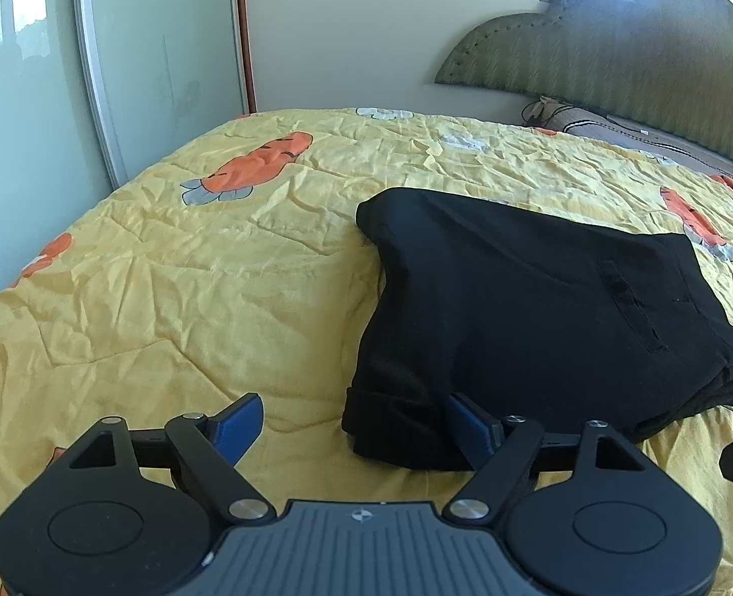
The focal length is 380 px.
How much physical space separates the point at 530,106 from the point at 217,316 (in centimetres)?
132.2

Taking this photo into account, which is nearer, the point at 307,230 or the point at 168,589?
the point at 168,589

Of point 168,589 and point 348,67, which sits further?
point 348,67

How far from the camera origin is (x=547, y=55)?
1019 mm

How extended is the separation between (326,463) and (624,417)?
0.14 metres

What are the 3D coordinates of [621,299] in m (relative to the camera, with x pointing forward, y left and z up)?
(0.202, -0.164, 0.001)

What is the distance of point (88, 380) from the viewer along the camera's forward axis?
17.7 centimetres

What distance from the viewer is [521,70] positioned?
3.546 ft

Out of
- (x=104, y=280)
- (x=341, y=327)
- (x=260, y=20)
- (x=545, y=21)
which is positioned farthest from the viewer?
(x=260, y=20)

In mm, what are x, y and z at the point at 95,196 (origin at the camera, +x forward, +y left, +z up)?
(706, 646, 250)

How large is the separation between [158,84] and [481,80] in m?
1.05

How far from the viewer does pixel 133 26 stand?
0.63m

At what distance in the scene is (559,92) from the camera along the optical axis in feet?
3.59

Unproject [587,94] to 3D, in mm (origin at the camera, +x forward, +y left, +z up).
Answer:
(1067, -820, 764)

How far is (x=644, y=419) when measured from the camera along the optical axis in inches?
5.38

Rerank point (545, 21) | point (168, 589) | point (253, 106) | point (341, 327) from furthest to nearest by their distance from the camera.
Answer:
point (253, 106)
point (545, 21)
point (341, 327)
point (168, 589)

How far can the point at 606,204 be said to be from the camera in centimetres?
35.0

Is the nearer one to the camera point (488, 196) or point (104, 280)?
point (104, 280)

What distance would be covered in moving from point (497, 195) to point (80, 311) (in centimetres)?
39.0

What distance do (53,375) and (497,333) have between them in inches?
10.57

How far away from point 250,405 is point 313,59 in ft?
4.76

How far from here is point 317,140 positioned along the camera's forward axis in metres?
0.49

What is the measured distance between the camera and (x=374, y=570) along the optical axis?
45 mm
